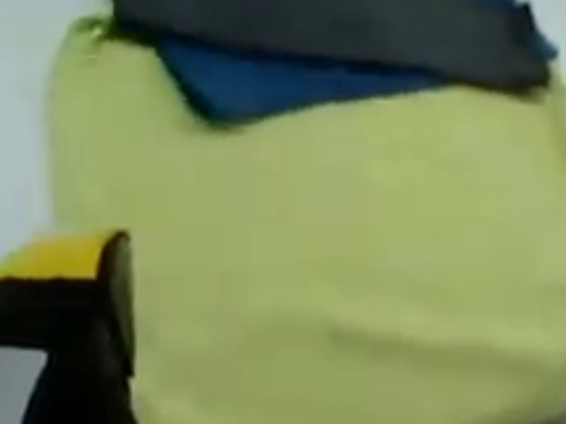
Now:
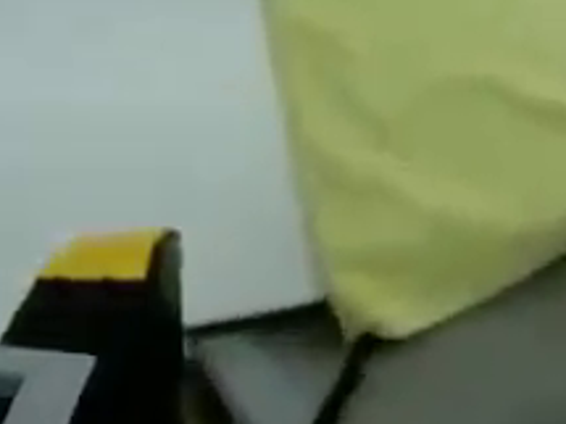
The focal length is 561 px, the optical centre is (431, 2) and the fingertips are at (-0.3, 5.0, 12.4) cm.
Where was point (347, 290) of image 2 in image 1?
out of view
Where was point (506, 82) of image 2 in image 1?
[336, 315]
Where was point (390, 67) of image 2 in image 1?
[196, 307]
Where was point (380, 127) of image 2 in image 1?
[180, 374]
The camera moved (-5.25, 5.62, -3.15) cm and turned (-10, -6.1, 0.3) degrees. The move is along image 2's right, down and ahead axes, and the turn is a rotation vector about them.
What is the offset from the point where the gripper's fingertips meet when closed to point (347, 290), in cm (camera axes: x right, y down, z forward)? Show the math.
Same point in image 1: out of view, so can't triangulate
Depth ≈ 17.3 cm
Right of the camera ≈ -2.9 cm
Down from the camera ≈ 9.9 cm
From the fingertips = (right, down, depth) - fingertips = (-2.9, 9.9, 17.3) - (-0.3, 5.0, 12.4) = (-2.6, 4.9, 4.9) cm
Between the fingers? no
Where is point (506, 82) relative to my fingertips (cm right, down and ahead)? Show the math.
Same point in image 1: (336, 315)
Lens distortion: too large to triangulate
Depth ≈ 26.5 cm
Right of the camera = (x - centre x) × depth / focal length = (506 - 431) × 26.5 / 561 = 3.5 cm
Down from the camera = (y - centre y) × depth / focal length = (82 - 2) × 26.5 / 561 = 3.8 cm
From the fingertips = (right, down, depth) - fingertips = (3.5, 3.8, 26.5) - (-0.3, 5.0, 12.4) = (3.8, -1.2, 14.1) cm
Between the fingers? no
